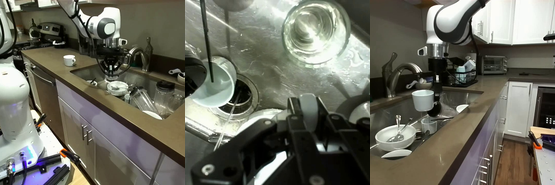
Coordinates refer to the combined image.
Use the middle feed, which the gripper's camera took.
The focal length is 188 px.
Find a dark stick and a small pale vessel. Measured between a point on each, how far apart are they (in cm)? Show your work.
Dark stick: pixel (207, 39), depth ≈ 29.3 cm
Small pale vessel: pixel (224, 93), depth ≈ 35.9 cm
Difference across the image ≈ 8.4 cm
Depth difference = 35.9 − 29.3 = 6.6 cm
Distance = √(difference across the image² + depth difference²) = √(8.4² + 6.6²) = 10.7 cm
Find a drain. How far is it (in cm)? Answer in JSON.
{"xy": [243, 93], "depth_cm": 41.5}
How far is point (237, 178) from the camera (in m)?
0.086
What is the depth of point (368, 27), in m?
0.347
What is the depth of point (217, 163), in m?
0.086
